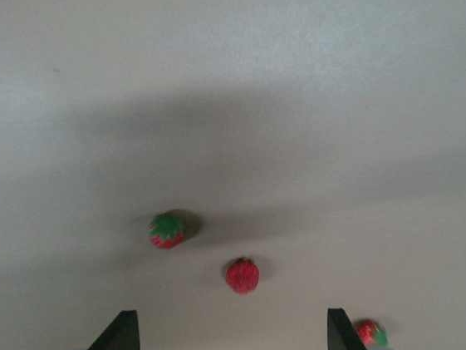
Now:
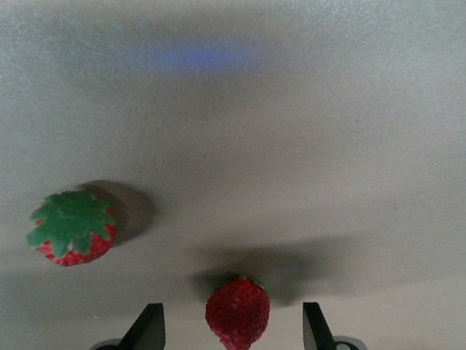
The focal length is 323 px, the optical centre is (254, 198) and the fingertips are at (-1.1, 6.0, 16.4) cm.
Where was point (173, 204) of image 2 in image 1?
[210, 220]
